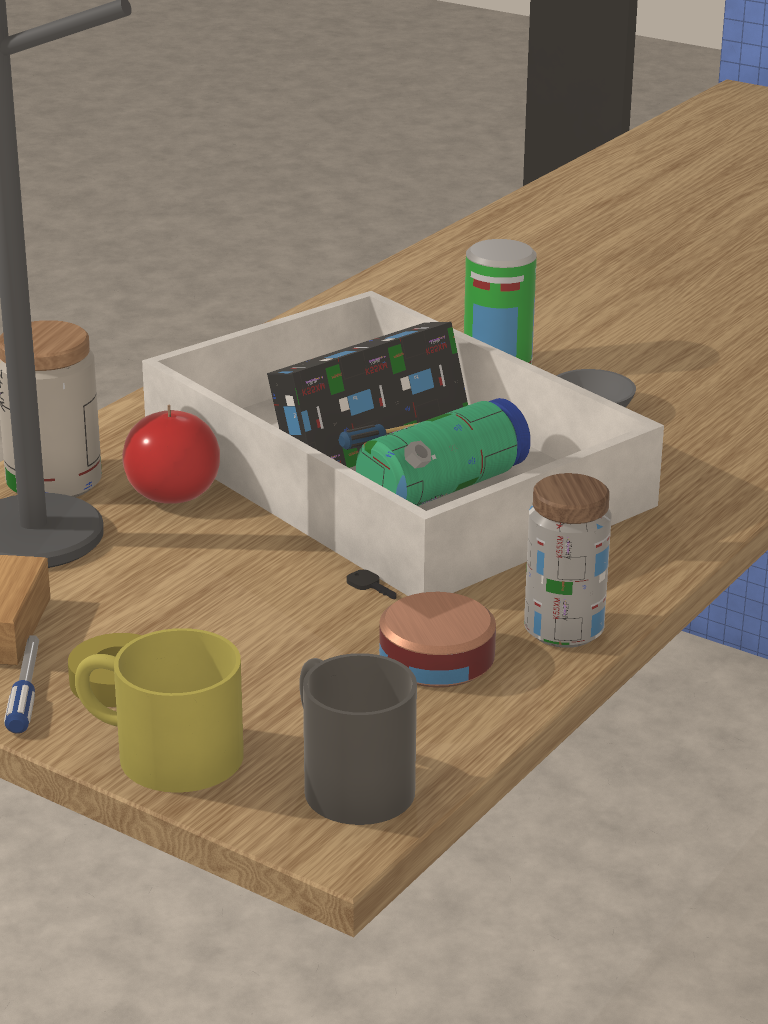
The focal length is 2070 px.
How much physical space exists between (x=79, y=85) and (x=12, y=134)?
14.806ft

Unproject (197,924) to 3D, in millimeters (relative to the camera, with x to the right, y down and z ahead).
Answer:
(-237, 524, 2630)

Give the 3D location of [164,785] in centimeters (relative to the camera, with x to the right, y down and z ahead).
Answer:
(-14.6, 18.1, 137.3)

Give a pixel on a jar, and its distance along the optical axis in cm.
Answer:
[59,409], 169.6 cm

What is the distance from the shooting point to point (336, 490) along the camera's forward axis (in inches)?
64.49

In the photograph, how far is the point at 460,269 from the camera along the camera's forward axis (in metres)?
2.217

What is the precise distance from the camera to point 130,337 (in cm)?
429.4

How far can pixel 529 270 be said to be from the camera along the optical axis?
75.39 inches

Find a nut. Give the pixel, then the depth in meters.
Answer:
(421, 455), 1.687 meters

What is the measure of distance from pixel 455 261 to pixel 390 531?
70.5cm

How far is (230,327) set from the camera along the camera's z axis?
4344mm

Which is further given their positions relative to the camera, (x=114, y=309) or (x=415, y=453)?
(x=114, y=309)

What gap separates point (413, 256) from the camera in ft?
7.382

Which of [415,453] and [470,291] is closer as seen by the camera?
[415,453]

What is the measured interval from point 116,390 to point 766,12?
5.585ft

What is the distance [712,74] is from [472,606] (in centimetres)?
478.8

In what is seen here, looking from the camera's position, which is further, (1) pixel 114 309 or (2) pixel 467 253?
(1) pixel 114 309

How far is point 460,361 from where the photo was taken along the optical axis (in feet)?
6.144

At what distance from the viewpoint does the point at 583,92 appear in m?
3.933
